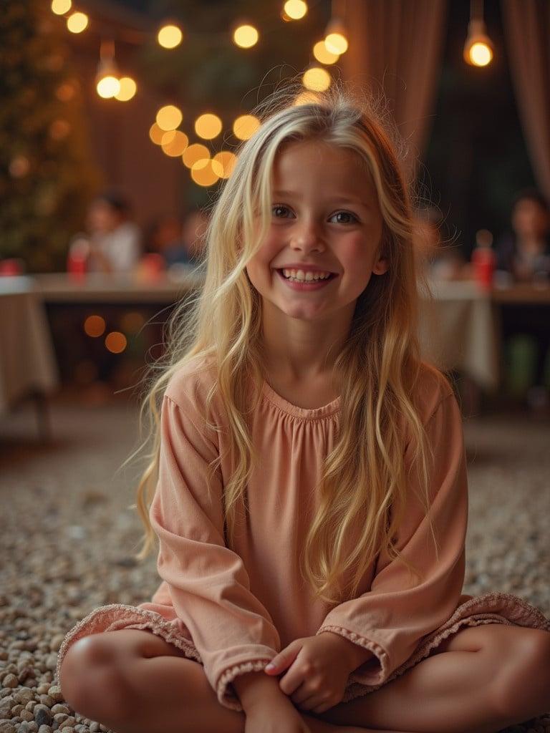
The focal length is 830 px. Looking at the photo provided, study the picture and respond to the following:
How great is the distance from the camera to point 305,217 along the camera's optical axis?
1.20 metres

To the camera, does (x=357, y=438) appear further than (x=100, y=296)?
No

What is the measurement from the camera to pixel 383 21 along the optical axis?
5.60m

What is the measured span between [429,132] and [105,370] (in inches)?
149

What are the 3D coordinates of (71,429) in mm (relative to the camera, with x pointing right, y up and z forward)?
(-1035, -319, 4234)

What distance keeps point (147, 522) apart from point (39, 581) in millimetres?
672

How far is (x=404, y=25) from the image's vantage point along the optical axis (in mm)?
5652

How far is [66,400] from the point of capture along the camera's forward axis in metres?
5.20

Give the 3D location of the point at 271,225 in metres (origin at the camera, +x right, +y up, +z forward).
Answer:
(0.00, 0.21, 1.23)

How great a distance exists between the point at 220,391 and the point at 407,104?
4.87 metres

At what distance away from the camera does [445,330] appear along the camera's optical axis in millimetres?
3730

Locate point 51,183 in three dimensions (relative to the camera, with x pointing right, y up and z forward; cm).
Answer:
(-155, 127, 577)

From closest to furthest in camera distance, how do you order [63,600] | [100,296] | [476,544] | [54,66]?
1. [63,600]
2. [476,544]
3. [100,296]
4. [54,66]

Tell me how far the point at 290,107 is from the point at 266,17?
6.69 m

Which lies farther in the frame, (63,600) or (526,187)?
(526,187)

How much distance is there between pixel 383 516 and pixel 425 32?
5.13 meters

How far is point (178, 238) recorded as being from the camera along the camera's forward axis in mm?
6273

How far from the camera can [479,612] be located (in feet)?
4.02

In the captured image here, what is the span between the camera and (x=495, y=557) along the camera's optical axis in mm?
2219

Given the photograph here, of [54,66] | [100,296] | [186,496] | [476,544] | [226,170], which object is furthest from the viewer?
[226,170]

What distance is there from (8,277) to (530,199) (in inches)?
116

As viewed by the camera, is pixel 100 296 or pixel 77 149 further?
pixel 77 149

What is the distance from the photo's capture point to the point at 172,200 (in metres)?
8.70
